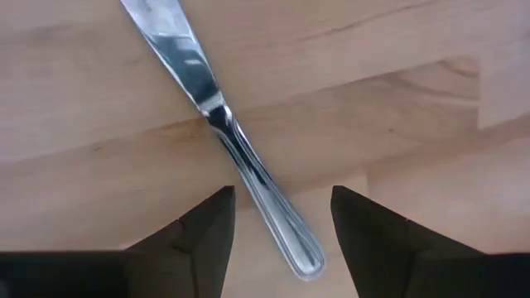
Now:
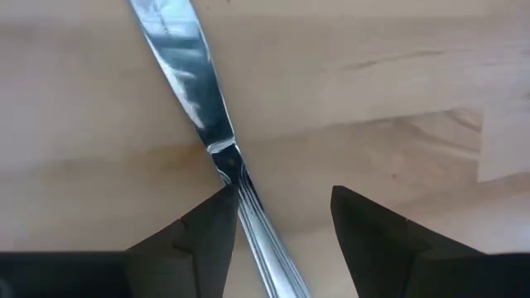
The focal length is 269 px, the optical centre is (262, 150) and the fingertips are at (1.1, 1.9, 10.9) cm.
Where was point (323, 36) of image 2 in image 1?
[305, 6]
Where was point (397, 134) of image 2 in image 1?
[390, 90]
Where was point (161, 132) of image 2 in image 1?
[165, 112]
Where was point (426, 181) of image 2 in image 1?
[423, 132]
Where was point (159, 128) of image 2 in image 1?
[163, 108]
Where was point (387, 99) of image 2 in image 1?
[376, 57]
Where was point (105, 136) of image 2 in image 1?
[120, 120]
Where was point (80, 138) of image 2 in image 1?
[101, 124]
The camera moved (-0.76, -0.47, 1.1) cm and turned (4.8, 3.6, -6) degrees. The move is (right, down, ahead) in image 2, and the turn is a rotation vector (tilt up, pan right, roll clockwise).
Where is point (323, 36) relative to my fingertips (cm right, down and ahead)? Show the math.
In image 1: (305, 6)
Lens distortion: small
Without the rotation = (305, 6) rotated by (-4.8, -3.6, 6) degrees = (299, 39)
Shift in x = 299 − 323 = -24 px
Pixels from centre = 299 − 262 = 37 px
Depth = (focal length × move right − pixels from centre × move ahead) ÷ shift = (269 × (-0.76) − 37 × 1.1) ÷ (-24) = (-204.44 − 40.7) ÷ (-24) = -245.14 ÷ (-24) = 10.2 cm
Right of the camera = (x − centre x) × depth ÷ focal length = (323 − 262) × 10.2 ÷ 269 = 2.3 cm
Down from the camera = (y − centre y) × depth ÷ focal length = (36 − 150) × 10.2 ÷ 269 = -4.3 cm
From the fingertips = (right, down, depth) − fingertips = (2.3, -4.3, 10.2) − (1.1, 1.9, 10.9) = (1.2, -6.2, -0.7) cm
Would the fingertips close on that exact spot? no
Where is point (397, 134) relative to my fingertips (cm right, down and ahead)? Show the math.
In image 1: (390, 90)
Lens distortion: small
Without the rotation = (390, 90) rotated by (-4.8, -3.6, 6) degrees = (373, 127)
Shift in x = 373 − 397 = -24 px
Pixels from centre = 373 − 262 = 111 px
Depth = (focal length × move right − pixels from centre × move ahead) ÷ shift = (269 × (-0.76) − 111 × 1.1) ÷ (-24) = (-204.44 − 122.1) ÷ (-24) = -326.54 ÷ (-24) = 13.6 cm
Right of the camera = (x − centre x) × depth ÷ focal length = (397 − 262) × 13.6 ÷ 269 = 6.8 cm
Down from the camera = (y − centre y) × depth ÷ focal length = (134 − 150) × 13.6 ÷ 269 = -0.8 cm
From the fingertips = (right, down, depth) − fingertips = (6.8, -0.8, 13.6) − (1.1, 1.9, 10.9) = (5.7, -2.7, 2.7) cm
Would the fingertips close on that exact spot? no
